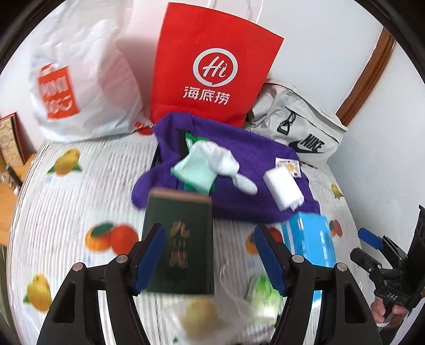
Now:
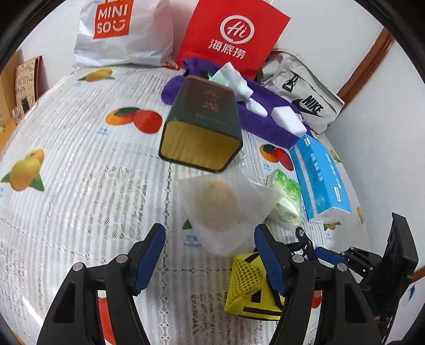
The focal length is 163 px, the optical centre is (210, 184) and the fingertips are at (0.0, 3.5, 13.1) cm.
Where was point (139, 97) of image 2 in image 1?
[111, 201]
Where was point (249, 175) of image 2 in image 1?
[229, 287]
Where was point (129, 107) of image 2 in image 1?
[103, 223]
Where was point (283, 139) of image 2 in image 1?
[275, 216]
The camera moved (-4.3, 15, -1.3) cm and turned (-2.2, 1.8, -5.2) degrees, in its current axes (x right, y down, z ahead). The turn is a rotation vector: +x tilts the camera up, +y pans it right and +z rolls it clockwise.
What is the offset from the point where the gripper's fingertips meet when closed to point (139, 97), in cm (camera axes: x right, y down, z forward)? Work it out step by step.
Match in image 1: (111, 201)
Lens distortion: too large to triangulate
Depth by eye ≈ 22.5 cm
Right of the camera ≈ -11.6 cm
Down from the camera ≈ -14.4 cm
From the fingertips = (right, down, depth) − fingertips = (-11.6, -14.4, 22.5) − (0.0, 3.5, 13.1) = (-11.6, -17.9, 9.4) cm
Between the fingers? no
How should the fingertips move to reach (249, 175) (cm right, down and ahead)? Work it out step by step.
Match in image 1: (229, 287)
Lens distortion: too large to triangulate
Depth by eye ≈ 22.3 cm
Right of the camera = (x − centre x) × depth ÷ focal length = (249 − 210) × 22.3 ÷ 163 = 5.3 cm
Down from the camera = (y − centre y) × depth ÷ focal length = (175 − 184) × 22.3 ÷ 163 = -1.2 cm
From the fingertips = (right, down, depth) − fingertips = (5.3, -1.2, 22.3) − (0.0, 3.5, 13.1) = (5.3, -4.7, 9.2) cm
Between the fingers? no
